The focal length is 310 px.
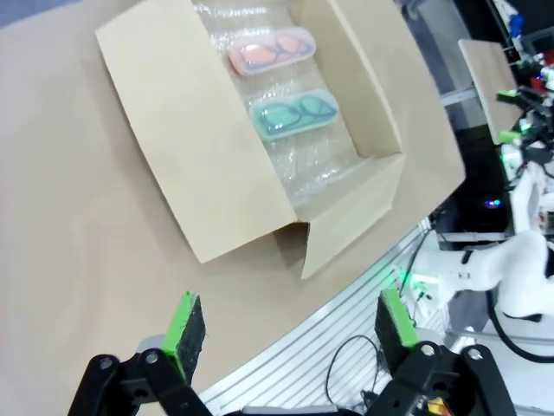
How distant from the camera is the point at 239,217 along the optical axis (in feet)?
1.184

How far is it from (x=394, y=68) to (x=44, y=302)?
82.8 centimetres

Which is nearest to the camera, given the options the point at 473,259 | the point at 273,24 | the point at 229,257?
the point at 229,257

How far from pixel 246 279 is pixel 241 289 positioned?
0.049 ft

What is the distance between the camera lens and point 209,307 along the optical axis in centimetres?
40.5

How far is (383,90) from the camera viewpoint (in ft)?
2.110

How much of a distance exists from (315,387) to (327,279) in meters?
0.339

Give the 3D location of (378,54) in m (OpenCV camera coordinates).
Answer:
(0.241, -0.375, 0.651)

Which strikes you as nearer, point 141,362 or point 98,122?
point 141,362

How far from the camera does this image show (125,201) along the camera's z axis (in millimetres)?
356

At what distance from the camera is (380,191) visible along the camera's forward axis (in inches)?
18.96

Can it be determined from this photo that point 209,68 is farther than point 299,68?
No

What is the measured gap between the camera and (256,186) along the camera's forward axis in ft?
1.166

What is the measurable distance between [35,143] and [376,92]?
511 mm

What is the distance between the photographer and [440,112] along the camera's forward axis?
2.569ft

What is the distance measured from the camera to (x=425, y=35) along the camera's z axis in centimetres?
254.4

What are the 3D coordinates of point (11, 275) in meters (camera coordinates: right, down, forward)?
(-0.314, 0.074, 0.271)

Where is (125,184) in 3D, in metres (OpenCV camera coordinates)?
(-0.187, -0.036, 0.358)

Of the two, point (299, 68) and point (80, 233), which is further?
point (299, 68)

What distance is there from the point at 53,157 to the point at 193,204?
7.48 inches

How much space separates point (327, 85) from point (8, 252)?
0.565m

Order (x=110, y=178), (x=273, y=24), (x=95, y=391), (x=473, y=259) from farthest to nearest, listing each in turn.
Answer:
(x=473, y=259) → (x=273, y=24) → (x=110, y=178) → (x=95, y=391)

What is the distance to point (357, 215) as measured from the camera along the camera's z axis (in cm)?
46.1
